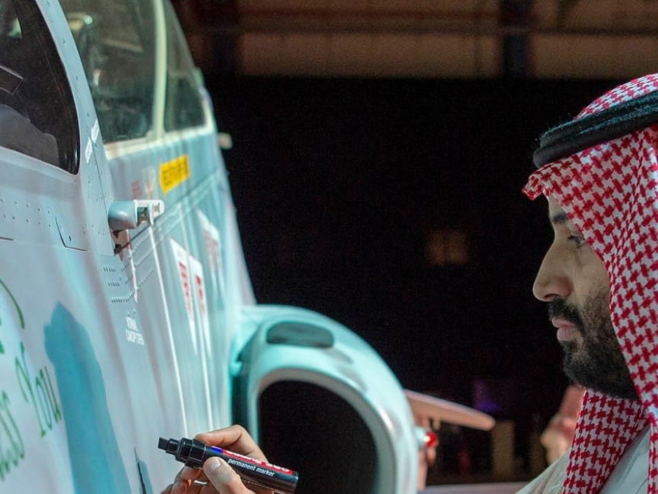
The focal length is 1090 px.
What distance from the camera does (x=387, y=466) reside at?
11.0 ft

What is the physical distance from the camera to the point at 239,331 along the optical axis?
3807mm

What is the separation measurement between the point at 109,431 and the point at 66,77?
583mm

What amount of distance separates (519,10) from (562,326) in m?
12.0

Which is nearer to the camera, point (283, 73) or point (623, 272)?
point (623, 272)

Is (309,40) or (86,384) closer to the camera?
(86,384)

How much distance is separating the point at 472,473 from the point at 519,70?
16.6ft

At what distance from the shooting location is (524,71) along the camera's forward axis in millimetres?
13318

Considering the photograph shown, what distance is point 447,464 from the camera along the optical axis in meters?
13.8

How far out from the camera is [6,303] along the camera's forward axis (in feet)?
3.64

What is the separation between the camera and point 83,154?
1.64 meters

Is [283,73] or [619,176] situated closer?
[619,176]

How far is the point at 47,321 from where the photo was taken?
1.23m

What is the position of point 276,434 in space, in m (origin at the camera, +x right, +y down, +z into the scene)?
(-0.18, 0.64, 3.70)

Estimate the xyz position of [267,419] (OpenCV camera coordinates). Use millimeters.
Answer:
(-211, 594, 3725)

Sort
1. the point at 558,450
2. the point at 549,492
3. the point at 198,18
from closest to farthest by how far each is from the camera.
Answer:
the point at 549,492, the point at 558,450, the point at 198,18

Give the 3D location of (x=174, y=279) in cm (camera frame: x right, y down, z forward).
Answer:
(-32, 7, 228)

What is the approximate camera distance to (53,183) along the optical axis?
1.46 meters

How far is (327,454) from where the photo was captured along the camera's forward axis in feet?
11.8

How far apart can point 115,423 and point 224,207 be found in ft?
10.1

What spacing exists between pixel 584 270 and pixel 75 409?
2.52ft

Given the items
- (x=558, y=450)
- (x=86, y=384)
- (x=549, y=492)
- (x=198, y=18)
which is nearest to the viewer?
(x=86, y=384)

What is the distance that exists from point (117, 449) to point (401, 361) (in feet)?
38.2
